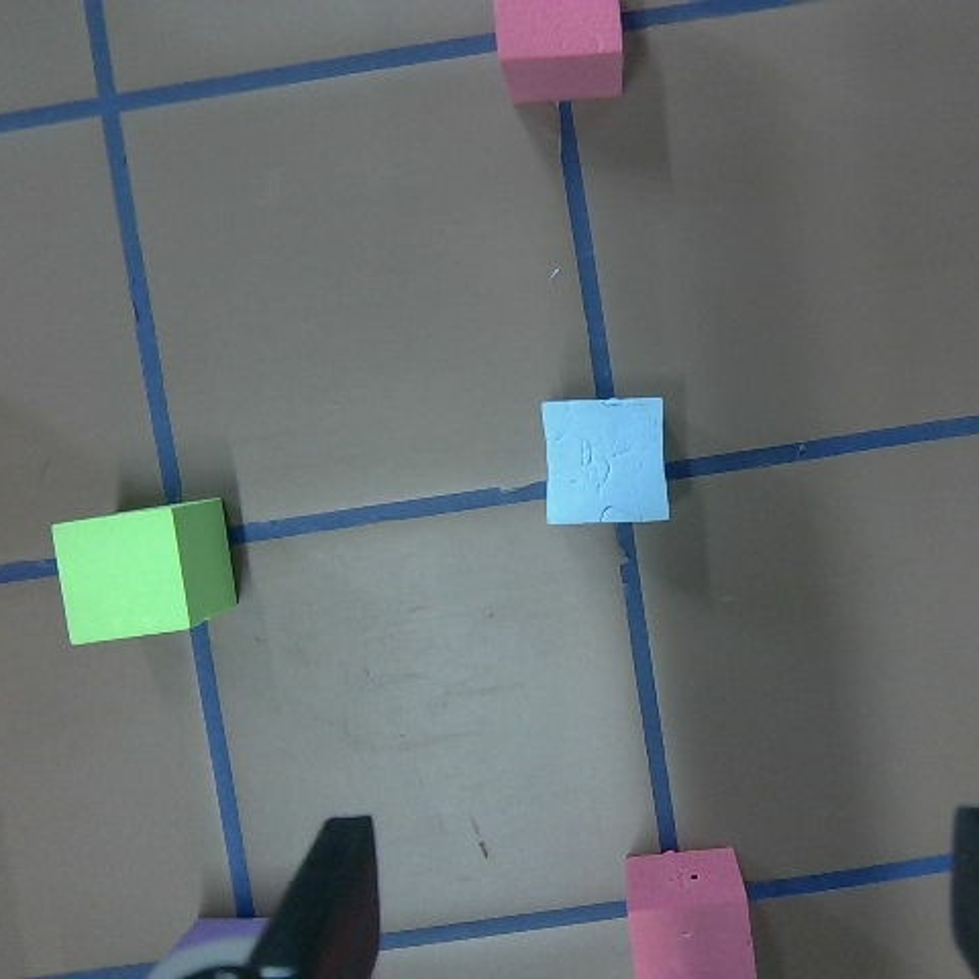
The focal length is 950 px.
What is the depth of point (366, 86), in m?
0.492
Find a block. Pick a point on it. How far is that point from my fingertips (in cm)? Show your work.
Where the fingertips would meet: pixel (658, 832), depth ≈ 16.0 cm
Block: pixel (141, 572), depth ≈ 45.8 cm
Forward = object depth - fingertip depth = 45.8 - 16.0 = 29.8 cm
Right of the fingertips ≈ -22.7 cm
Down from the fingertips ≈ -1.9 cm
Distance = sqrt(forward^2 + right^2 + down^2) = sqrt(29.8^2 + (-22.7)^2 + (-1.9)^2) = 37.5 cm
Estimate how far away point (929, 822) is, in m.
0.510
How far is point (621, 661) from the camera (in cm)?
50.8
